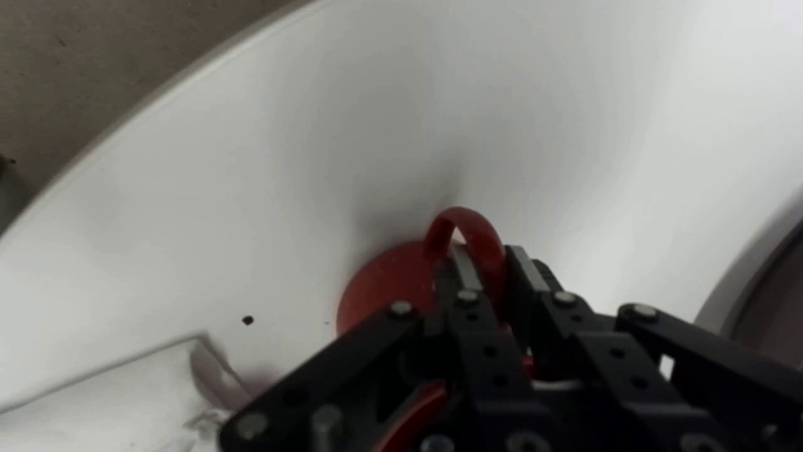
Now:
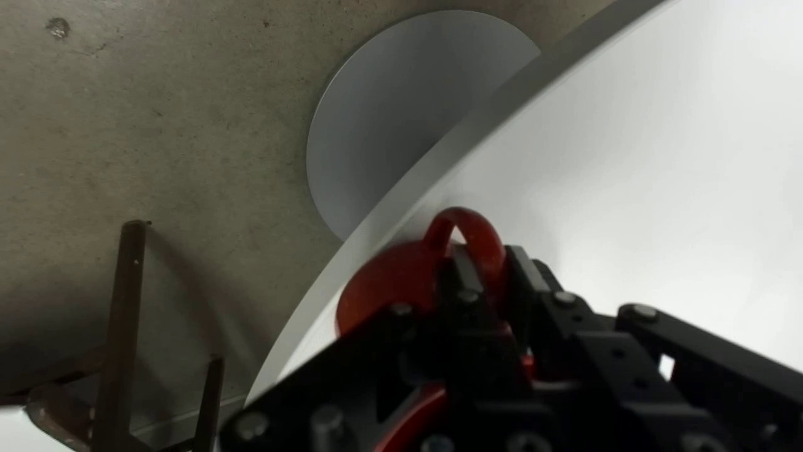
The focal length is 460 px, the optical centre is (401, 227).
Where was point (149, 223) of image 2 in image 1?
[12, 162]
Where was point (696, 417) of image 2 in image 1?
on the gripper
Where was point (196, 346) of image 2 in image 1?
hidden
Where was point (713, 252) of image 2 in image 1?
[587, 258]
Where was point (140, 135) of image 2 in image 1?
[32, 60]
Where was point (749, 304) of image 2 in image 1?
hidden
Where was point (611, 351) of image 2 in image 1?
on the gripper
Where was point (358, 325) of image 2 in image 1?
on the gripper
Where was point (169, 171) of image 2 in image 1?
[55, 110]
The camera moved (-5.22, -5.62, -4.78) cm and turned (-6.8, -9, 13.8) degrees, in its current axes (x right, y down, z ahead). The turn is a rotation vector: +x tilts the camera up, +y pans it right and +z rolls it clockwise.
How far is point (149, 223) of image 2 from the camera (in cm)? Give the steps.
In image 1: (12, 162)
Lens distortion: small
With the camera's turn undone = (12, 162) rotated by (6.8, 9, -13.8) degrees = (109, 194)
Shift in x = 109 − 149 = -40 px
Pixels from centre = 109 − 401 = -292 px
Depth = (focal length × move right − pixels from centre × move ahead) / shift = (460 × (-5.22) − (-292) × (-4.78)) / (-40) = (-2401.2 − 1395.76) / (-40) = -3796.96 / (-40) = 94.9 cm
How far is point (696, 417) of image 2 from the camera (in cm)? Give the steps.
In image 1: it moves with the camera, so can't triangulate
Depth ≈ 7.8 cm
